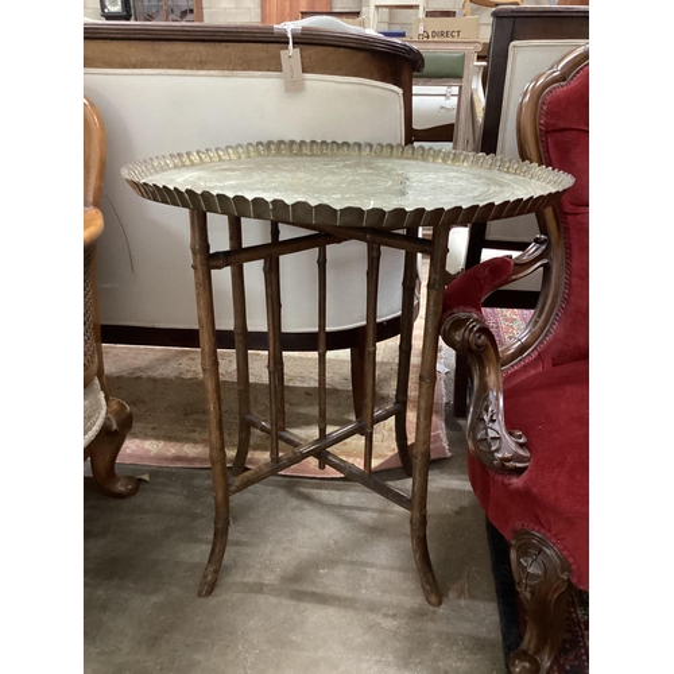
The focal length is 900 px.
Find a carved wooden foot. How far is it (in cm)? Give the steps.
Location: (112, 450)
Edge pixels: (111, 495), (113, 398)
Span in the image = √((113 - 111)² + (495 - 398)²) = 97 px
True span ≈ 20.2 cm
Depth = focal length × true span / span in the image = 900 × 20.2 / 97 = 187.4 cm
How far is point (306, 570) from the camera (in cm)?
172.1
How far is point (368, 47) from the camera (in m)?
1.760
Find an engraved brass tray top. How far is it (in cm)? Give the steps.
Location: (348, 185)
Edge pixels: (121, 173), (570, 185)
Span in the image = √((570 - 121)² + (185 - 173)²) = 449 px
True span ≈ 71.7 cm
Depth = focal length × true span / span in the image = 900 × 71.7 / 449 = 143.7 cm
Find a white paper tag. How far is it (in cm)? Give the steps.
Location: (291, 70)
Edge pixels: (287, 49), (295, 92)
Span in the image = √((295 - 287)² + (92 - 49)²) = 44 px
True span ≈ 8.4 cm
Depth = focal length × true span / span in the image = 900 × 8.4 / 44 = 171.8 cm
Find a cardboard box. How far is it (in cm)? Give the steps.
Location: (446, 28)
Edge pixels: (413, 30), (479, 27)
Span in the image = √((479 - 413)² + (30 - 27)²) = 66 px
True span ≈ 27.6 cm
Depth = focal length × true span / span in the image = 900 × 27.6 / 66 = 376.4 cm
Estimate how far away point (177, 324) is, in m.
1.965
